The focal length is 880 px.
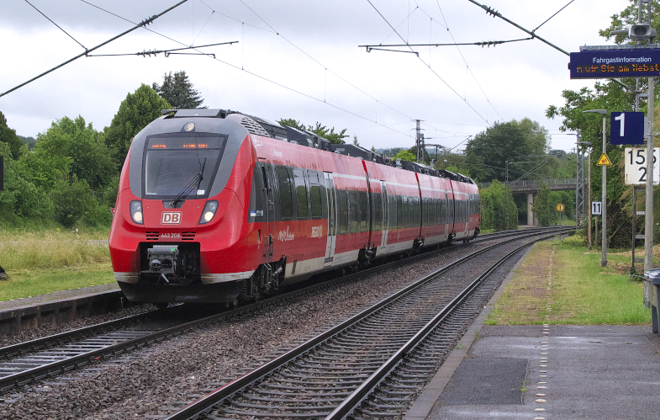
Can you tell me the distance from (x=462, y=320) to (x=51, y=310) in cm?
714

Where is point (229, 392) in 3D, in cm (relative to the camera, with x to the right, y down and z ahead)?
(-104, 187, 901)

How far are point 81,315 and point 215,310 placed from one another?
249 cm

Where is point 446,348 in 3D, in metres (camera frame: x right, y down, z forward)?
(1.61, 1.93, 12.49)

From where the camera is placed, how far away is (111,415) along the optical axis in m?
8.20

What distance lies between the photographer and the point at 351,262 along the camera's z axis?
23969mm

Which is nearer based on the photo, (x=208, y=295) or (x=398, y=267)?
(x=208, y=295)

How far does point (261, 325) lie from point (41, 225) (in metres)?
40.2

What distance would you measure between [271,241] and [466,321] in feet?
12.2

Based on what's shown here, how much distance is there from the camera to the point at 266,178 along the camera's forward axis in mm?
15924

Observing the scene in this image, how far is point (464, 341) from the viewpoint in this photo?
1259 centimetres

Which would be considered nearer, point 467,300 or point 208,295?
point 208,295

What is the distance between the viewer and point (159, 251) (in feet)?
46.5

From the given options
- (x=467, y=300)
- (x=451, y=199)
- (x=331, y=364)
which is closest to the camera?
(x=331, y=364)

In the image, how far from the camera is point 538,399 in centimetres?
861

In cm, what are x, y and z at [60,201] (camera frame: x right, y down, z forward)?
(-1715, -52, 5493)

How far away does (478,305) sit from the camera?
18.2 metres

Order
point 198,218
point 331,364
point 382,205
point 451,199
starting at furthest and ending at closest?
point 451,199
point 382,205
point 198,218
point 331,364

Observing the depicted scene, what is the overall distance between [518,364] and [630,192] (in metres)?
25.6

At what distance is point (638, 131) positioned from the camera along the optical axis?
18556 millimetres

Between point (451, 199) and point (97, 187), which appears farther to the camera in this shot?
point (97, 187)

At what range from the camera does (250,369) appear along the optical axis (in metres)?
10.5

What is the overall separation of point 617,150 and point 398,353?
110 ft
